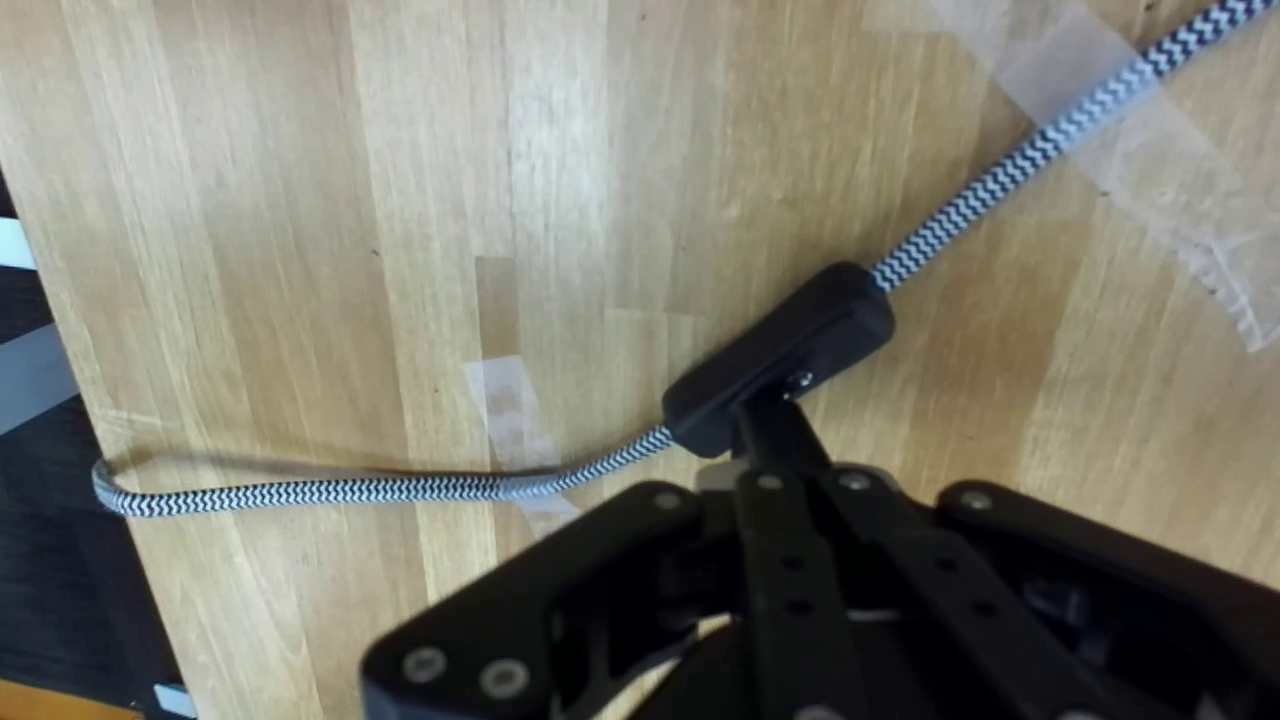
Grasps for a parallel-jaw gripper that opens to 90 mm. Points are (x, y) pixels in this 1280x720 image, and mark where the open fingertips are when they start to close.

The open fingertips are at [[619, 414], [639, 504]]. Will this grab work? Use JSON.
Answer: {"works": false, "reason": "slips"}

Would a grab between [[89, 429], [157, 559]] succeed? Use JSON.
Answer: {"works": false, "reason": "off_balance"}

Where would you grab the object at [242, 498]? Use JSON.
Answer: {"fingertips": [[347, 439], [381, 520]]}

